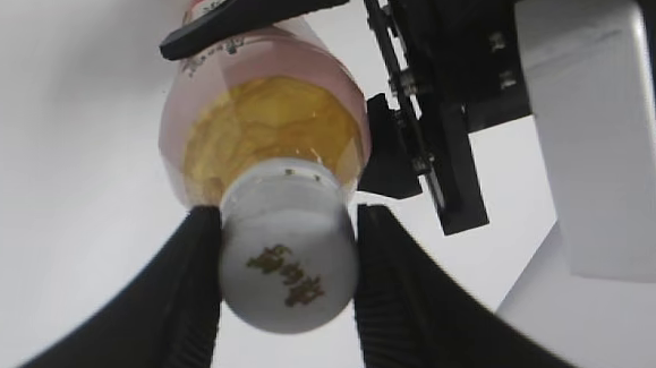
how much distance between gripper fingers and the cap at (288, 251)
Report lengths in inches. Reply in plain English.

Straight-line range from the fingertips to the cap at (288, 251): 0.6 inches.

